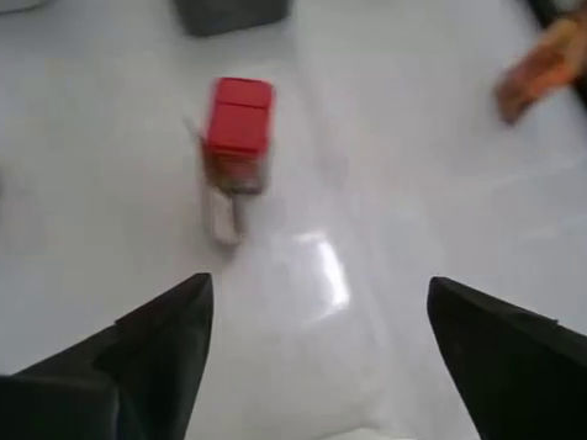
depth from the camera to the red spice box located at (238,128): 29 cm
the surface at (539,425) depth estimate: 7 cm
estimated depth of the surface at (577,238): 38 cm
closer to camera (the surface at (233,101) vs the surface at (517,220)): The surface at (233,101)
